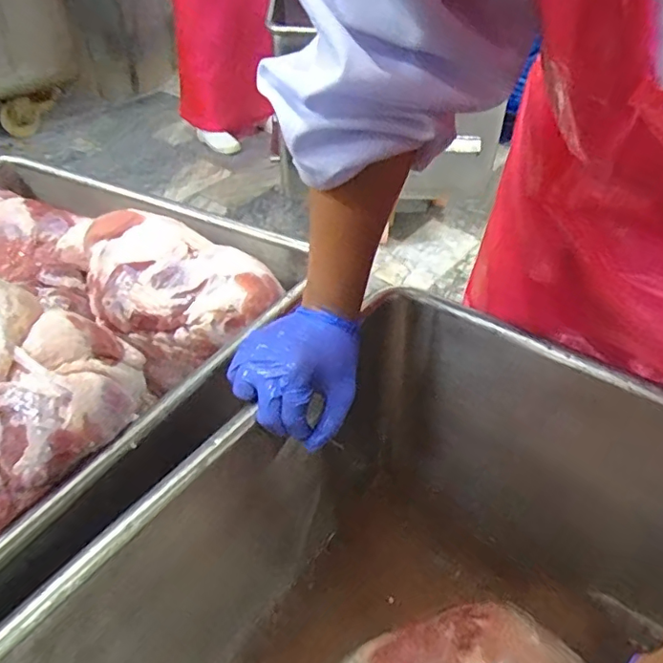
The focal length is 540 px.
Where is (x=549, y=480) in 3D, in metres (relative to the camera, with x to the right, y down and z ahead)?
(0.300, 0.204, 0.736)

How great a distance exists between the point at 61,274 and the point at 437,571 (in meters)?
0.652

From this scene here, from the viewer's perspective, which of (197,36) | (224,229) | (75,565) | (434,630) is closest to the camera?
(75,565)

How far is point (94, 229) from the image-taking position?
68.1 cm

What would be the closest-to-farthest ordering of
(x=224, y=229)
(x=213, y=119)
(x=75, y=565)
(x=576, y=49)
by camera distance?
(x=576, y=49)
(x=75, y=565)
(x=224, y=229)
(x=213, y=119)

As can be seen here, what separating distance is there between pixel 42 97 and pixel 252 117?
3.086 ft

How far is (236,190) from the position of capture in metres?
2.039

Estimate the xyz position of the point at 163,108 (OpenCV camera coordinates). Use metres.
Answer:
(-0.779, -1.036, 2.489)

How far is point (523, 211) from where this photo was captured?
1.807 feet

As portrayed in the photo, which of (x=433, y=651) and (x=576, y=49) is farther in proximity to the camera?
(x=433, y=651)

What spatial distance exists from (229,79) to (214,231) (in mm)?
1550

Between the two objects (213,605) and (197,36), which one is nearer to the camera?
(213,605)

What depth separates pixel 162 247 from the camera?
2.267 ft

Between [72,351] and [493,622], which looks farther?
[493,622]

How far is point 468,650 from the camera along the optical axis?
56.8cm

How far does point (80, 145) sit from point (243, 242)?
1902 millimetres

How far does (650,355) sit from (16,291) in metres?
0.520

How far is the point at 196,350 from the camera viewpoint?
594mm

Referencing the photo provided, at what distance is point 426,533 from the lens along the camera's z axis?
73.1cm

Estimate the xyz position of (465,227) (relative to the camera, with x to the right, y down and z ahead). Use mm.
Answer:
(472, -364, 1883)

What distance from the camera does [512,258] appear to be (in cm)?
57.8

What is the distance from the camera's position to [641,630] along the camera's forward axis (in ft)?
2.065

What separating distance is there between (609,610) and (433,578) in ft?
0.691
